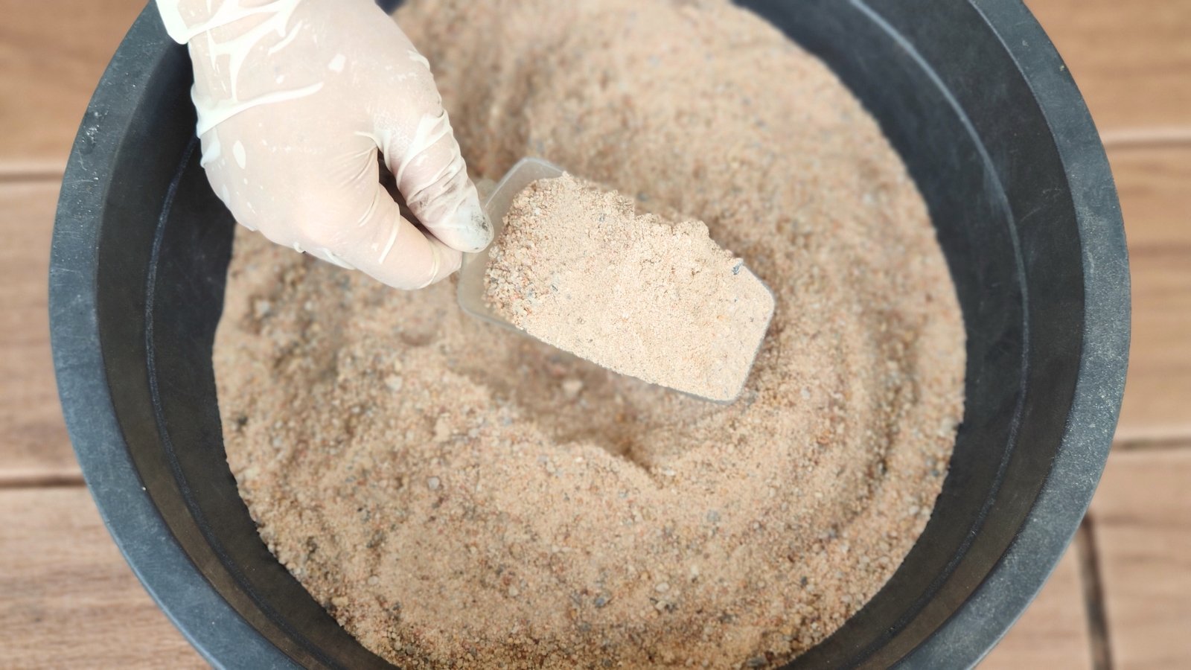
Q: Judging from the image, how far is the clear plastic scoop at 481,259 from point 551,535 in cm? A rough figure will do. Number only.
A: 12
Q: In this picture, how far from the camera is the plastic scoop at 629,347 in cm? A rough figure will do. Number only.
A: 45
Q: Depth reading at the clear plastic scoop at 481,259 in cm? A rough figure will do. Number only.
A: 48
